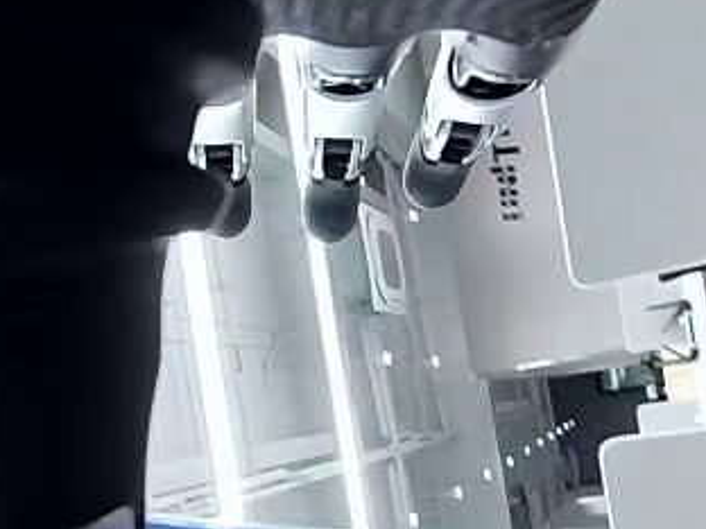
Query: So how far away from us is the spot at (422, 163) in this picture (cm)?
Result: 19.4
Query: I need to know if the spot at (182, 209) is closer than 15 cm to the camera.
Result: Yes.
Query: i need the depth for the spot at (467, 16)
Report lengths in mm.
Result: 118
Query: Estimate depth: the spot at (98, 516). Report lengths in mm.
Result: 60
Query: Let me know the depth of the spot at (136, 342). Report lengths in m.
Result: 0.064
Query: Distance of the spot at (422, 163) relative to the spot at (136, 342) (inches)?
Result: 5.5
